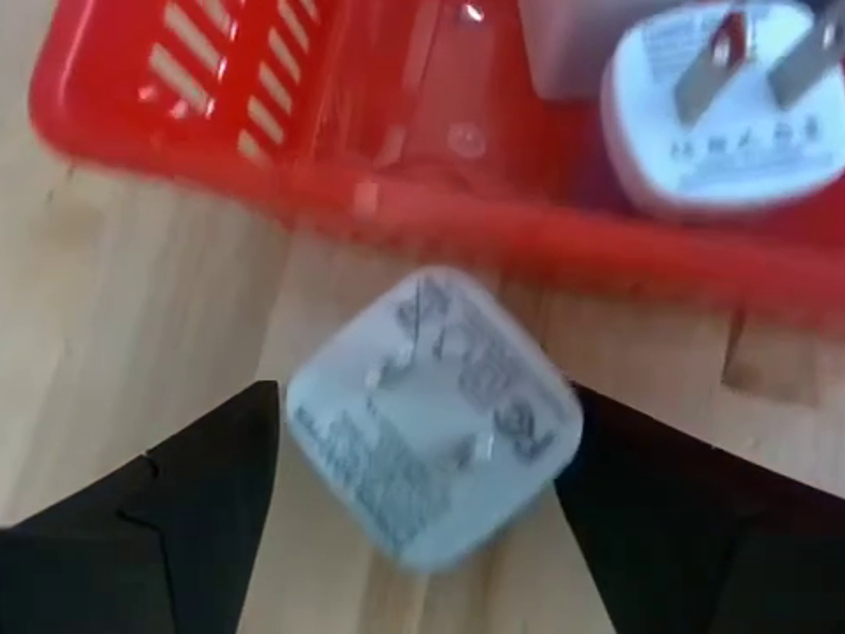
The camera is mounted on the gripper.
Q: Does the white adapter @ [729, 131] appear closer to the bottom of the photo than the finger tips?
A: No.
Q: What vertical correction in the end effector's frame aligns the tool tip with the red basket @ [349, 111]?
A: The gripper's vertical error to the red basket @ [349, 111], expressed in its own frame, is 5.2 cm up.
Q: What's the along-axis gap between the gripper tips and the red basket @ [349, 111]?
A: 3.5 cm.
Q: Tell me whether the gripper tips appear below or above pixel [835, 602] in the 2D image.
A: In the 2D image, the gripper tips are above pixel [835, 602].
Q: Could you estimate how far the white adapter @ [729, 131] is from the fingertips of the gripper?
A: The fingertips are 6.6 cm from the white adapter @ [729, 131].
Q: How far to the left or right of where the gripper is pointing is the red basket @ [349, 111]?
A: My estimate is 1.5 cm left.
